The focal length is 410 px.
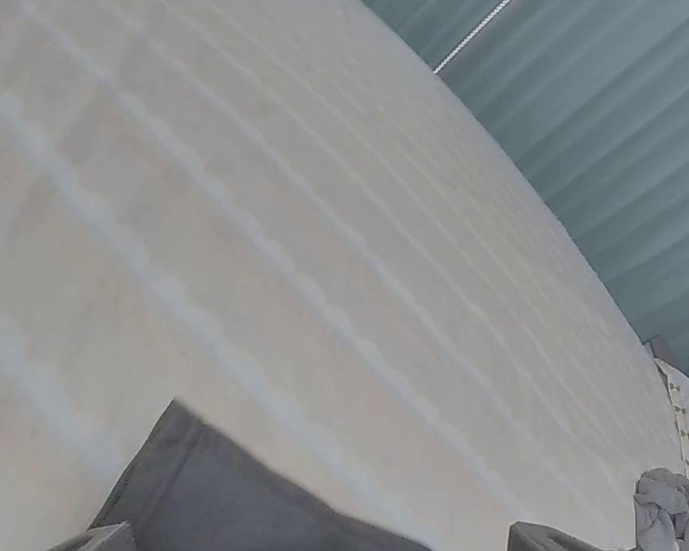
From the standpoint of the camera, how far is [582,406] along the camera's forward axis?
0.47 m

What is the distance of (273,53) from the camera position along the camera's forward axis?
430 millimetres

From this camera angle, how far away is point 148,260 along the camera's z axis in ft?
0.63

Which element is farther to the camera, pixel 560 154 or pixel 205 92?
pixel 560 154

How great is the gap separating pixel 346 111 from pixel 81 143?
31.7 cm

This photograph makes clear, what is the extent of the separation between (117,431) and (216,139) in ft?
0.70

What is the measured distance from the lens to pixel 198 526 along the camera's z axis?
12.5 cm

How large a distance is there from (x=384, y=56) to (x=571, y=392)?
68.2cm

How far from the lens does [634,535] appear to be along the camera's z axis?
15.80 inches

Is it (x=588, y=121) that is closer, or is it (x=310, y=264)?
(x=310, y=264)

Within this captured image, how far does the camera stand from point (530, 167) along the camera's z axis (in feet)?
4.59

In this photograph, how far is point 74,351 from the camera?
0.14 meters

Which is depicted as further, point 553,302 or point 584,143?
point 584,143

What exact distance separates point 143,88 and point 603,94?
1.47 metres

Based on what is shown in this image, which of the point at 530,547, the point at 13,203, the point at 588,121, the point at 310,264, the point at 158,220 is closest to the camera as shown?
the point at 530,547

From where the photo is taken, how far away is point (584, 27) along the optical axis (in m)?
1.16

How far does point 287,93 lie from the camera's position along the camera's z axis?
15.39 inches

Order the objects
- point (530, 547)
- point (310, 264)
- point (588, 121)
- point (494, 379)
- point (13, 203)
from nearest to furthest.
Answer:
point (530, 547) → point (13, 203) → point (310, 264) → point (494, 379) → point (588, 121)

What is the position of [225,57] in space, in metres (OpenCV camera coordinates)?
(-0.108, -0.209, 0.359)

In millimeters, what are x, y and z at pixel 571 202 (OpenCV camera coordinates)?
(816, -278, 1385)

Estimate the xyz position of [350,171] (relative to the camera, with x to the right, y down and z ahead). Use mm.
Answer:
(6, -97, 380)

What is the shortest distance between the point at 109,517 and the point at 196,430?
49 mm

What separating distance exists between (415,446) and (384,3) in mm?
1587
